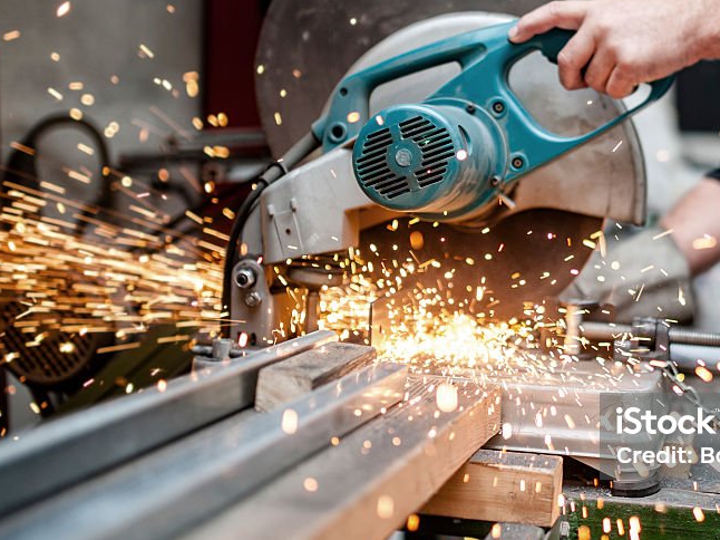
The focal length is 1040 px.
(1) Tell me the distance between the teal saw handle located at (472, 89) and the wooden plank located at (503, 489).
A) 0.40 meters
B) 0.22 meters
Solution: A
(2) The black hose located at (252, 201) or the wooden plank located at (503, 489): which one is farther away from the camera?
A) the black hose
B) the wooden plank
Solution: A
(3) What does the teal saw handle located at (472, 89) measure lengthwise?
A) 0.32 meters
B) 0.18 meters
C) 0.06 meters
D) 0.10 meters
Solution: A
